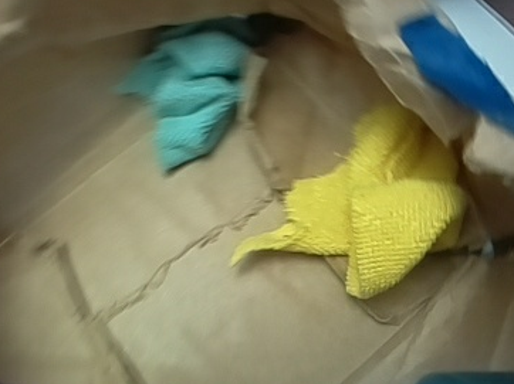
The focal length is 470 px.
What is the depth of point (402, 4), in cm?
13.4
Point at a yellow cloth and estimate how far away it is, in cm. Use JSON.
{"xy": [388, 209], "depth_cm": 16.7}
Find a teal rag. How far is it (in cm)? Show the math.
Pixel: (189, 78)
Opposite edges: (164, 33), (223, 133)
Size in pixels = √((223 − 164)² + (133 − 33)²) = 116 px
Physical size ≈ 5.4 cm
Distance = focal length × physical size / size in pixels = 470 × 5.4 / 116 = 21.9 cm
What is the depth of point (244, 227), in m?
0.223
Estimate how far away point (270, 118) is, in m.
0.229
